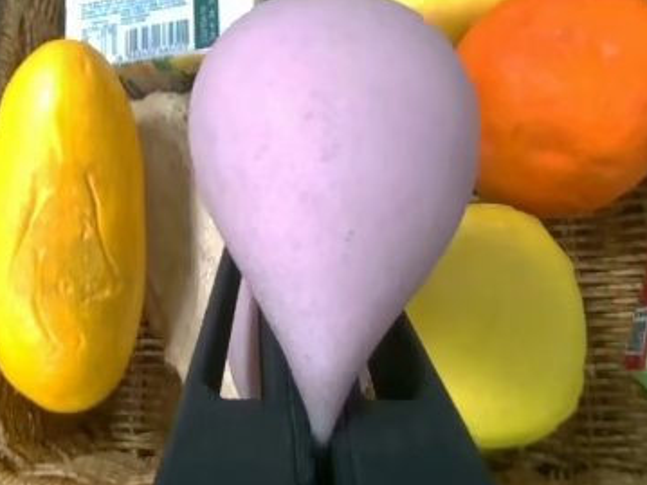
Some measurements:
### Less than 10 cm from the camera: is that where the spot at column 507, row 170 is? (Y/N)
N

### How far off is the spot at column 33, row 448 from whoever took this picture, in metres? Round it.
0.19

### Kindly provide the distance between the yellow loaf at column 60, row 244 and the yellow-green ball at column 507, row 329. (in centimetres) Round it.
13

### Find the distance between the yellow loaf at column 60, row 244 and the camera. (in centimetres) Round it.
16

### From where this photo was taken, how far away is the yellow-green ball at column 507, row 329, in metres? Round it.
0.18

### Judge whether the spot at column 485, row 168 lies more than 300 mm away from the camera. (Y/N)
N

